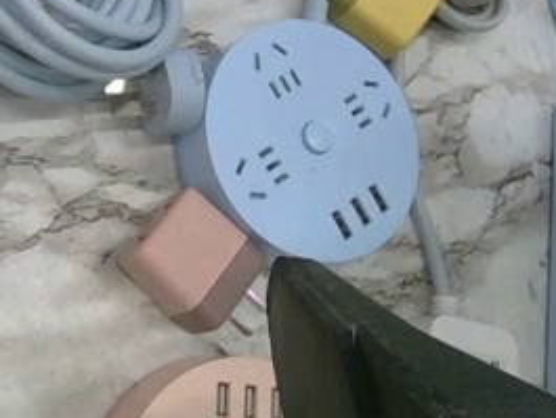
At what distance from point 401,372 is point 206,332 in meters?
0.27

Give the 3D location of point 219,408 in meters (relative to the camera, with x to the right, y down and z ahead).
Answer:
(-0.024, 0.076, 0.352)

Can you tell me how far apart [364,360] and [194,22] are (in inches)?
12.83

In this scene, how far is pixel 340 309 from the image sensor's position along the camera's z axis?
122 millimetres

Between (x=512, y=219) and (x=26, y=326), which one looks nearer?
(x=26, y=326)

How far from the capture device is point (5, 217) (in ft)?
1.14

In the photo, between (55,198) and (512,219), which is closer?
(55,198)

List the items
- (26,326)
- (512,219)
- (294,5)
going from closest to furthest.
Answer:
(26,326) < (294,5) < (512,219)

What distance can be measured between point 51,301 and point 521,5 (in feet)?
1.04

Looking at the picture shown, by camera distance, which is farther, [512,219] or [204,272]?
[512,219]

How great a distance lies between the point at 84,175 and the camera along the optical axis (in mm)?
370

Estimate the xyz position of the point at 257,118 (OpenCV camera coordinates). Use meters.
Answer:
(-0.010, -0.038, 0.386)

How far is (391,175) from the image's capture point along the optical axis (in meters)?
0.42

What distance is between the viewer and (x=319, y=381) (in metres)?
0.12

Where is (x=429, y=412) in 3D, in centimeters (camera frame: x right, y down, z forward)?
(1.3, 1.9, 9.0)

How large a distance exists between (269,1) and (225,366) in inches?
7.09

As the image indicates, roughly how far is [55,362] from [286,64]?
16.0 centimetres

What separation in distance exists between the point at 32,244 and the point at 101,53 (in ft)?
0.28

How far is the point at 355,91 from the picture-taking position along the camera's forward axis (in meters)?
0.42

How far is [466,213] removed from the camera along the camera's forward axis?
47.7cm

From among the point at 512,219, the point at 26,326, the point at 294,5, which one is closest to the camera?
the point at 26,326

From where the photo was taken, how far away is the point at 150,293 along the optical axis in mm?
365

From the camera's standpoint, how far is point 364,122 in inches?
16.33
